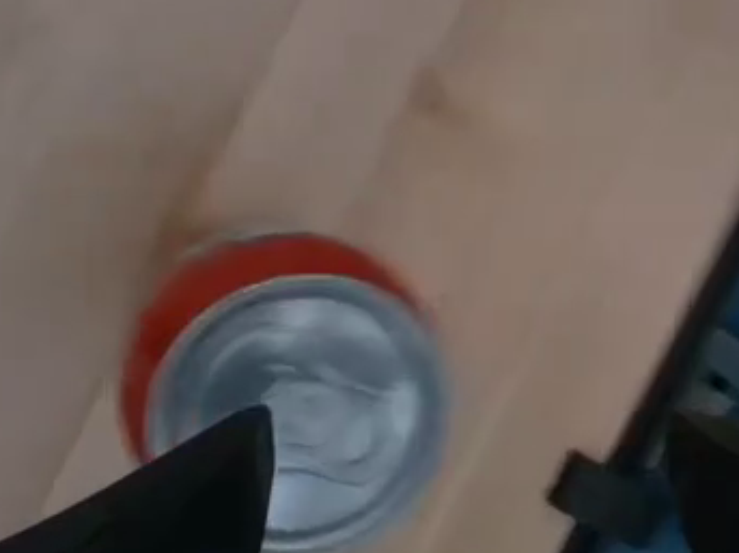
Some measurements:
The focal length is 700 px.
[request] I'd like the distance from the camera to pixel 664,263. Report lengths in m. Round it.
[reply] roughly 0.29 m
[request] I'm trying to figure out if pixel 410,463 or pixel 395,57 is closer to the camera. Which?
[reply] pixel 410,463
[request] Range to pixel 602,347 (m)? Round it.
[reply] roughly 0.28 m
